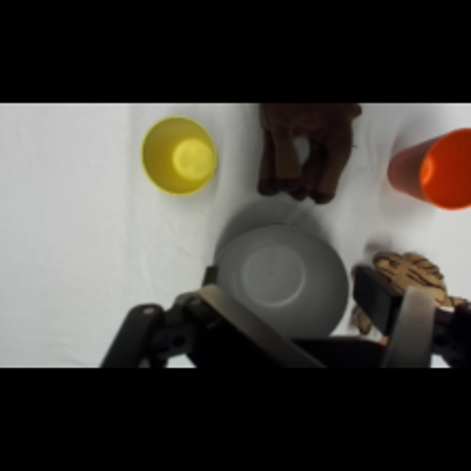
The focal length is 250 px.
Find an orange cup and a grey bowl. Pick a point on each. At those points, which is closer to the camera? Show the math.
Orange cup: pixel (434, 169), depth ≈ 32.6 cm
Grey bowl: pixel (282, 276), depth ≈ 36.8 cm
Depths: 32.6 < 36.8
Answer: orange cup
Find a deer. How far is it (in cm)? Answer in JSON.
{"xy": [333, 150], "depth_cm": 29.4}
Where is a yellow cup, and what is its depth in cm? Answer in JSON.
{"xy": [179, 154], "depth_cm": 33.6}
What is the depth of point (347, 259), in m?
0.363
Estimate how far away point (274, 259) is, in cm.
36.3
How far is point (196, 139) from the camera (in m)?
0.330
